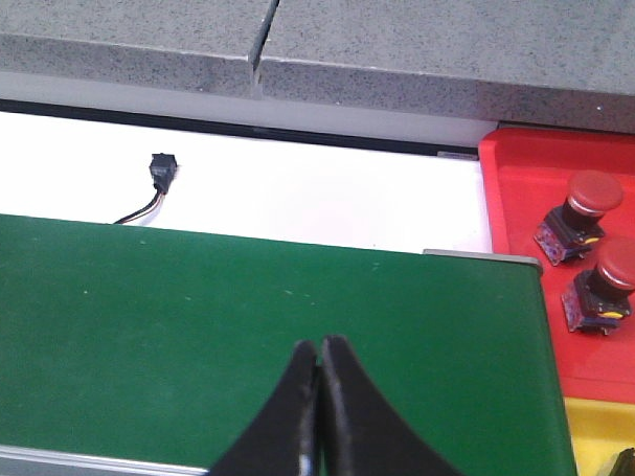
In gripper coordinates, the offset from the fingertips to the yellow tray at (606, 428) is seven inches right, six inches down and seven inches forward.
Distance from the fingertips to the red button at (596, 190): thirteen inches.
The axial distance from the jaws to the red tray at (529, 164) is fifteen inches.
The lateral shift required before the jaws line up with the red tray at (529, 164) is eight inches right.
